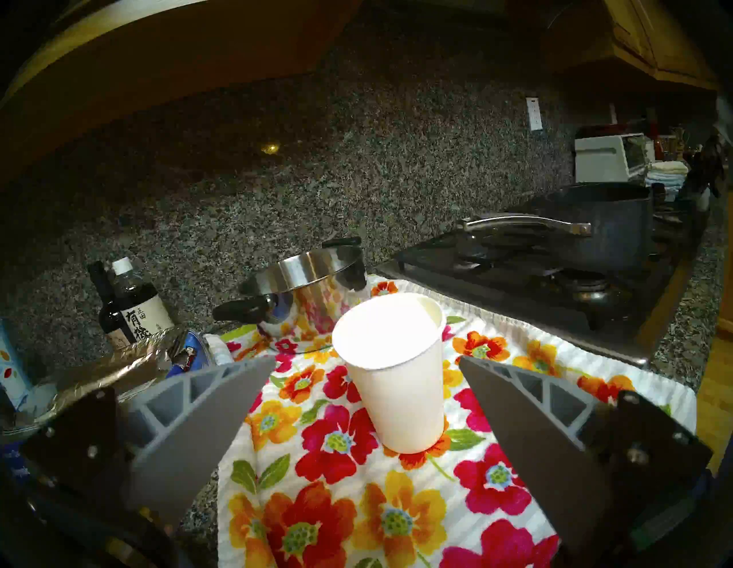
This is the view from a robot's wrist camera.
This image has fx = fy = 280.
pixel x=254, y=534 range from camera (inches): 6.1
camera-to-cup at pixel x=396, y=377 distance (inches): 6.6
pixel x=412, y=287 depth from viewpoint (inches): 19.0
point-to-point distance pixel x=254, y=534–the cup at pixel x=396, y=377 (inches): 5.8
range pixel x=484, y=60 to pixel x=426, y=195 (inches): 18.6
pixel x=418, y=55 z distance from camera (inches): 24.8
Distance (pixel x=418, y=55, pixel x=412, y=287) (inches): 23.9
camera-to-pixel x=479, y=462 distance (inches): 7.4
